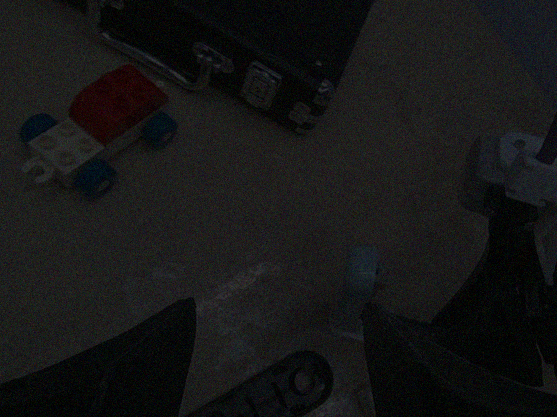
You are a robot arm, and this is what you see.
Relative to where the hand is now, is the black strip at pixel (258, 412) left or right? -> left
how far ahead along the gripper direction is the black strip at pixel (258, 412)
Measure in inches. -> Estimated 0.6 in.
